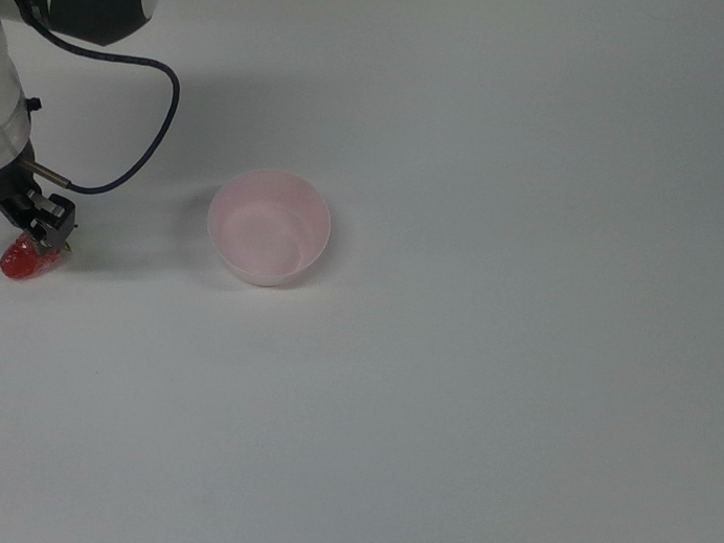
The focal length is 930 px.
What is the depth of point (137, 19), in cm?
63.2
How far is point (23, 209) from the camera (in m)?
0.765
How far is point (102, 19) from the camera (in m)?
0.613
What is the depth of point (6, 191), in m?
0.727
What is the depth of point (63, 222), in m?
0.769
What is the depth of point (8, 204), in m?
0.769
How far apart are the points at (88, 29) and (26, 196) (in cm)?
17.5
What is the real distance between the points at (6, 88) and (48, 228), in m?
0.159
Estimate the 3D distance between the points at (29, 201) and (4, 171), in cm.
5.7
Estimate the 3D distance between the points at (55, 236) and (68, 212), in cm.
2.5
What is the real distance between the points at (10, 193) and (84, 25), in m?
0.168
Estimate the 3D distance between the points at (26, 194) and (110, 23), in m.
0.184
